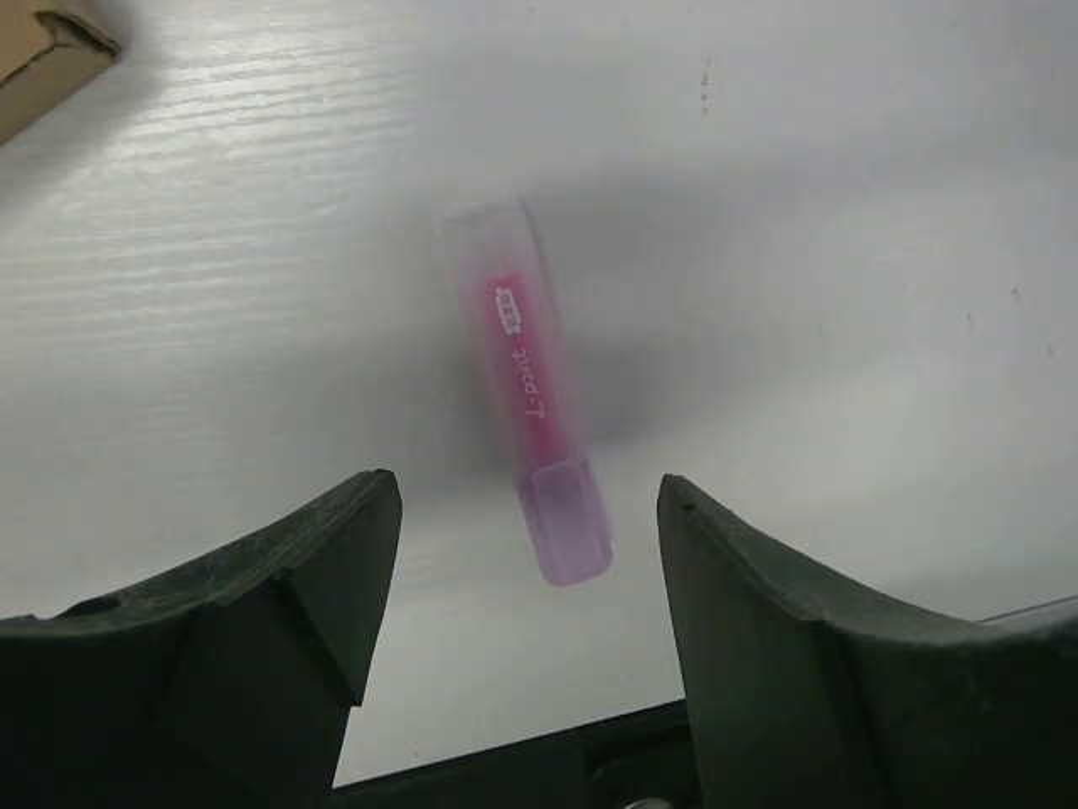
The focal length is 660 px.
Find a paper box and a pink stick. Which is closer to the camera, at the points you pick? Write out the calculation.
Paper box: pixel (42, 68), depth ≈ 13.0 cm
Pink stick: pixel (519, 380), depth ≈ 18.6 cm
Compare the depths: 13.0 < 18.6
Closer to the camera: paper box
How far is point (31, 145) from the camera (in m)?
0.152
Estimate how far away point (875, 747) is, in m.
0.056
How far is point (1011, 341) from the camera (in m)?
0.229
